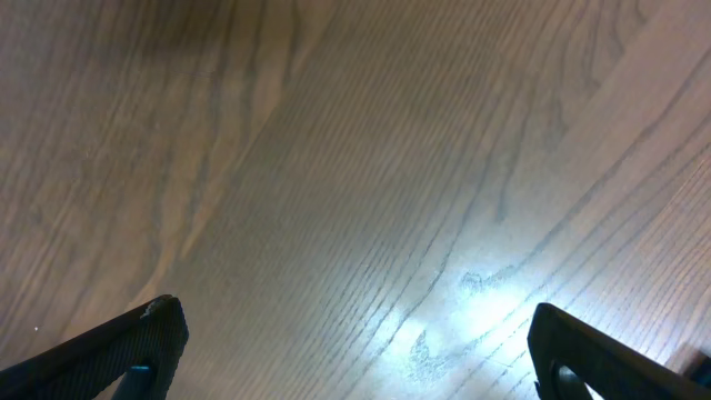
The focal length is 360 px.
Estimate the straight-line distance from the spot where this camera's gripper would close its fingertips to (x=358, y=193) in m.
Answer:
0.162

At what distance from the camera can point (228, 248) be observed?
0.256 m

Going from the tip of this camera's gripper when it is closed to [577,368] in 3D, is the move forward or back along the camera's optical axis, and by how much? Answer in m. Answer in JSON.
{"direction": "back", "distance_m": 0.020}

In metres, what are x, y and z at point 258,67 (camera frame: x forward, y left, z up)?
(0.237, 0.062, 0.087)

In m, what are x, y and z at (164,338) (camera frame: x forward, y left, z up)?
(0.087, 0.045, -0.034)

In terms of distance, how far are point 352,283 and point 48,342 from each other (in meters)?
0.229

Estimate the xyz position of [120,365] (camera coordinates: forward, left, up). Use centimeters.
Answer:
(7.2, 4.6, -3.3)

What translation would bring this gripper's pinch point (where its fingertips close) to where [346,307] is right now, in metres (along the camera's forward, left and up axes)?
(0.171, 0.004, -0.045)

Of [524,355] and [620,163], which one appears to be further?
[524,355]

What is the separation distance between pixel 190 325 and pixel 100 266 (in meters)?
0.076

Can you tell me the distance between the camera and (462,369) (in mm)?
277

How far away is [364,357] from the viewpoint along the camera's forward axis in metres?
0.272

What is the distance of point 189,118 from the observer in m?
0.241

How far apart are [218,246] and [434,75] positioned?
7.52 inches

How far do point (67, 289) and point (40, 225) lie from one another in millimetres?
49

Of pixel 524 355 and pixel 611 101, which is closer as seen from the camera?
pixel 611 101

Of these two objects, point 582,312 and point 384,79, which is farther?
point 582,312

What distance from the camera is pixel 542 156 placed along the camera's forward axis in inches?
9.91

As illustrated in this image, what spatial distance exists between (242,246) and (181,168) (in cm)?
6.8

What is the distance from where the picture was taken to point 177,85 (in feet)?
0.780

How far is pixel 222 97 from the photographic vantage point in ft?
0.787

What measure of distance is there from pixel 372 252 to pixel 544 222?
127 mm

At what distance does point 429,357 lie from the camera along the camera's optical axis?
0.899 ft

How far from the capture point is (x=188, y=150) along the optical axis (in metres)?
0.245

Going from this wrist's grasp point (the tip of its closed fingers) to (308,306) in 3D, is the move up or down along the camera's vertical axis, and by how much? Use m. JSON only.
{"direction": "down", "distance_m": 0.044}
